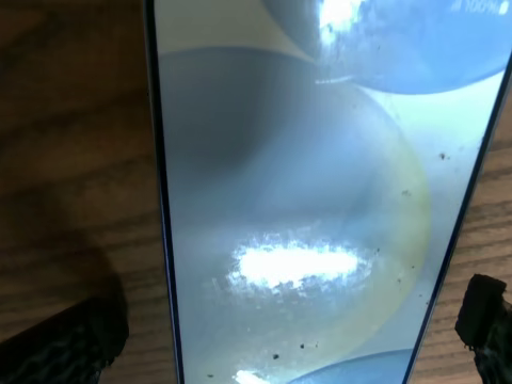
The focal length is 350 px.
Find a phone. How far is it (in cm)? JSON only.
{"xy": [328, 99], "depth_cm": 8.0}
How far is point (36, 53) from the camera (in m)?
0.070
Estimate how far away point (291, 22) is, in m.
0.072
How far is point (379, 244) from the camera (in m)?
0.100
